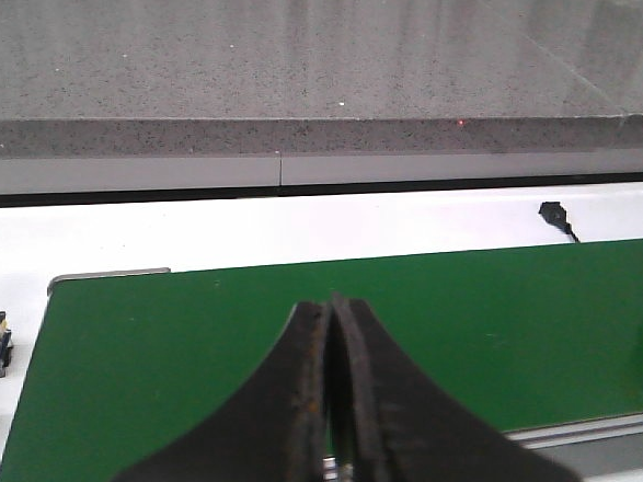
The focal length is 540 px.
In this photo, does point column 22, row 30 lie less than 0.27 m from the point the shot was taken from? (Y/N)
N.
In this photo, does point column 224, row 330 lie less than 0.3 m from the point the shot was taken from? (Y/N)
N.
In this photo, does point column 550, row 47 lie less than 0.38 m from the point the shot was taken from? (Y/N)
N.
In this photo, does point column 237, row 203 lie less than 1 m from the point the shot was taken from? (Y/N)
Y.
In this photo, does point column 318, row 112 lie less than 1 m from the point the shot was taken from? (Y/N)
Y.
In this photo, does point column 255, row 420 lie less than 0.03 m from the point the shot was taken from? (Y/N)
N.
